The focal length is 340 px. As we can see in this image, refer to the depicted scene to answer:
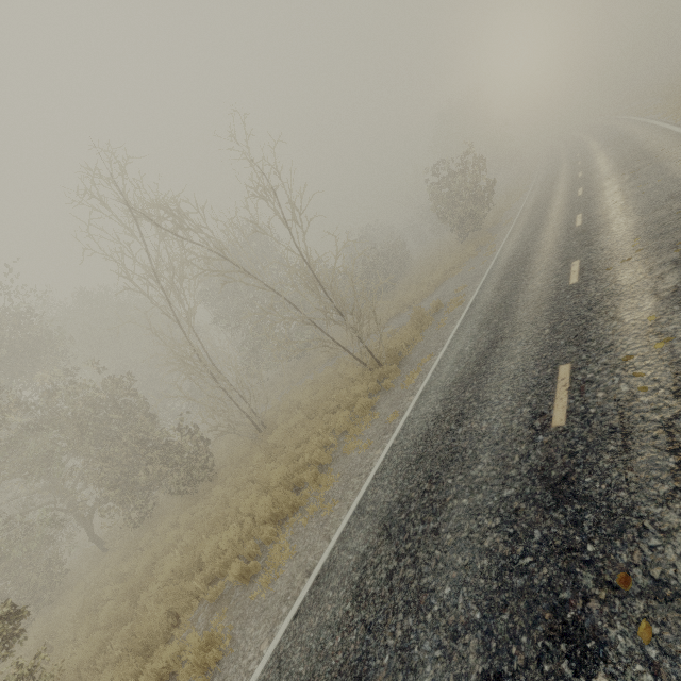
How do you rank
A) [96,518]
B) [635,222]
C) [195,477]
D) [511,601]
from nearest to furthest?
1. [511,601]
2. [635,222]
3. [195,477]
4. [96,518]

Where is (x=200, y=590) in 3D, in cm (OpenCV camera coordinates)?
(-327, 583, 795)

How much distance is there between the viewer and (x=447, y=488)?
512 centimetres

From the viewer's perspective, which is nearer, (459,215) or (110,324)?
(459,215)

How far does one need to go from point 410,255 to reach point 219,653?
33.5 meters

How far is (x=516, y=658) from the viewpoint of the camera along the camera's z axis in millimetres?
2887

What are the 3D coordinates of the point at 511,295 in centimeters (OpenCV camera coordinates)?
(514, -136, 1025)

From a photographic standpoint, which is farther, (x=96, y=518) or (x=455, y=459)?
(x=96, y=518)

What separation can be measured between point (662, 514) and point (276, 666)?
489cm

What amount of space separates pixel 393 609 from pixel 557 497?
91.1 inches

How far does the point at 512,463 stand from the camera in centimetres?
471

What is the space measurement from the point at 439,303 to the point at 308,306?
1734 centimetres

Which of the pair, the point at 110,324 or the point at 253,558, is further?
the point at 110,324

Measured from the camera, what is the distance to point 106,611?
971cm

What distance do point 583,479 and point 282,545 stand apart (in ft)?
19.2

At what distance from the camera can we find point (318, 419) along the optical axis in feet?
42.0

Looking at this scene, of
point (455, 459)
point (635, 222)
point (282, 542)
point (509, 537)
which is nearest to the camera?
point (509, 537)

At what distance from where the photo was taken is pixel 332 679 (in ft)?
12.5

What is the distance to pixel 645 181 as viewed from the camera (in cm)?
1116

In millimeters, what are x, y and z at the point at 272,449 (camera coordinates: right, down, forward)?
(-2473, 3991, 12461)

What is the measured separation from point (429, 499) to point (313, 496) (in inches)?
150

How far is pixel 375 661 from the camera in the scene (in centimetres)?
365

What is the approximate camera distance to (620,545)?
3094 mm
